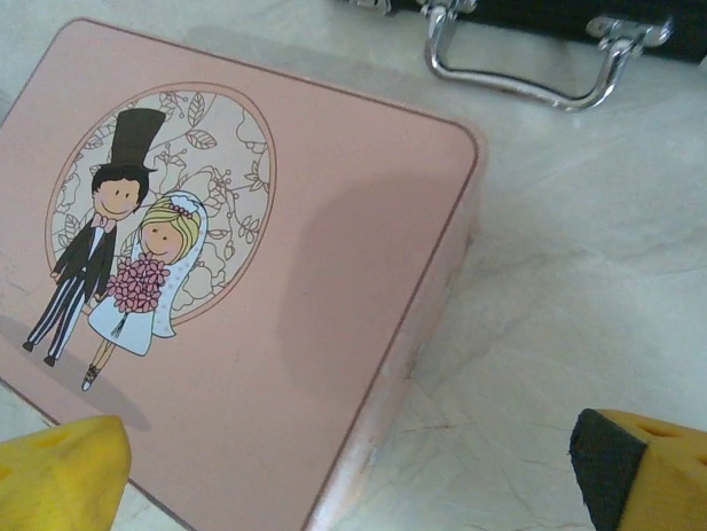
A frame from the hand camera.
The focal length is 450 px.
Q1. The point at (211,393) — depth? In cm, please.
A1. 16.7 centimeters.

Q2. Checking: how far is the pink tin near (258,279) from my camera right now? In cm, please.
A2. 17.3 centimeters.

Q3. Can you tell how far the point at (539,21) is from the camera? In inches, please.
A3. 9.5 inches.

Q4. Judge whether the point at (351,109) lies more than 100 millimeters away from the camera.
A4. Yes.

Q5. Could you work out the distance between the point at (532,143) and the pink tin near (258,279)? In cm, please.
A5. 17.0 centimeters.

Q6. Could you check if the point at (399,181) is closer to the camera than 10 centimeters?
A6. No.

